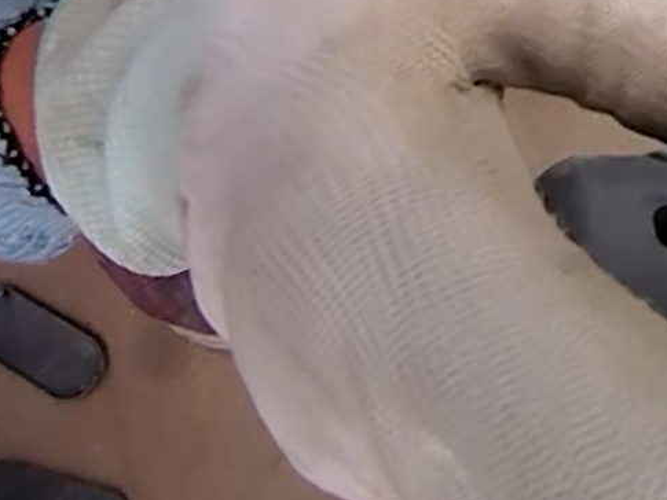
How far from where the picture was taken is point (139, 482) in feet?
1.404

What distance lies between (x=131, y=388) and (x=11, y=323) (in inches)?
3.07

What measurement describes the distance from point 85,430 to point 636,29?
410 millimetres

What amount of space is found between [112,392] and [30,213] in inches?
10.62

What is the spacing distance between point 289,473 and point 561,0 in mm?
371

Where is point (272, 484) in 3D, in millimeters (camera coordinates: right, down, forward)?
(-31, 122, 426)

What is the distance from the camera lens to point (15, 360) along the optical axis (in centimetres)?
44.3

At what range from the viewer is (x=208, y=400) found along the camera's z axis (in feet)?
1.440

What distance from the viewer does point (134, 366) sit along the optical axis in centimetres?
44.2

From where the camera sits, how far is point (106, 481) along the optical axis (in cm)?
43.2

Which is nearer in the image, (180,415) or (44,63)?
(44,63)

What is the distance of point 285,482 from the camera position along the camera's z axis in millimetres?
427

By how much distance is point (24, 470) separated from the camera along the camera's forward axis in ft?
1.433

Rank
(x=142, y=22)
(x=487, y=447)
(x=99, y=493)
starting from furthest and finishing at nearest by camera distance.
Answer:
(x=99, y=493) → (x=142, y=22) → (x=487, y=447)

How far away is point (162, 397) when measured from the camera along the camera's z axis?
0.438 meters

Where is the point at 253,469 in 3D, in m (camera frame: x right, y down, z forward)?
(-0.042, 0.114, 0.427)

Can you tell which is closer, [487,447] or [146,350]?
[487,447]

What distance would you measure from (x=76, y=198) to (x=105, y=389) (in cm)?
32.1

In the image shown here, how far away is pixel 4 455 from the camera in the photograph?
0.437 metres

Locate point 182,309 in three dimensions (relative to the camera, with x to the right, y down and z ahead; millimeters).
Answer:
(-81, 31, 431)

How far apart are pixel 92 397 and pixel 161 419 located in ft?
0.142

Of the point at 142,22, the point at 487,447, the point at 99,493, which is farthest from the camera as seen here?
the point at 99,493

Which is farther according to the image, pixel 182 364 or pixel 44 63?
pixel 182 364
